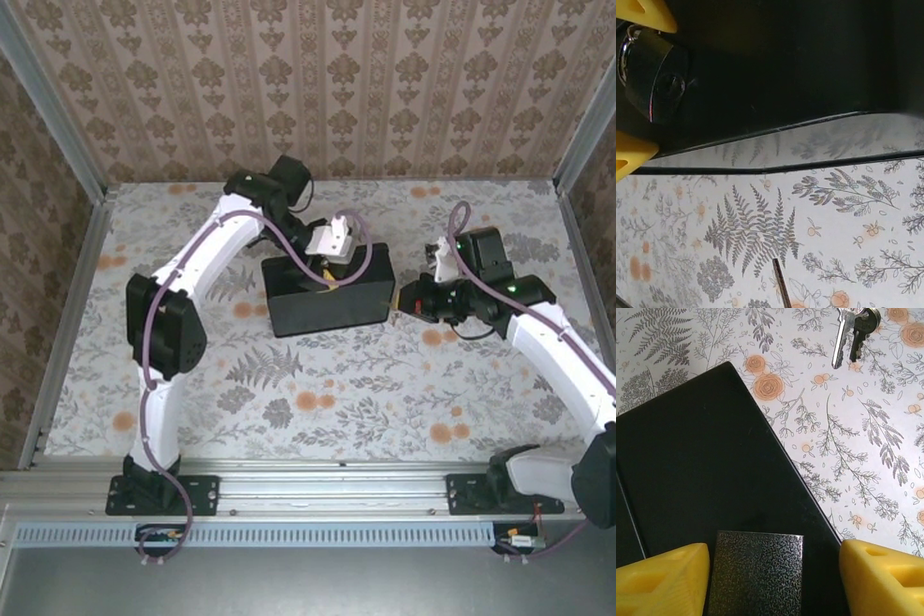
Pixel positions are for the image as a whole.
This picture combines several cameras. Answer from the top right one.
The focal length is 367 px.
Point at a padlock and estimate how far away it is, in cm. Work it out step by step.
Position in the image: (654, 72)
Opposite edges: (635, 107), (666, 41)
Size in the image = √((666 − 635)² + (107 − 41)²) = 73 px
Actual size ≈ 3.0 cm
Distance = focal length × actual size ÷ size in the image = 367 × 3.0 ÷ 73 = 15.1 cm
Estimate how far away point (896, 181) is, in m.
0.277
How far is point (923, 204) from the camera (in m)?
0.263
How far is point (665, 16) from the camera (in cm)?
13.7
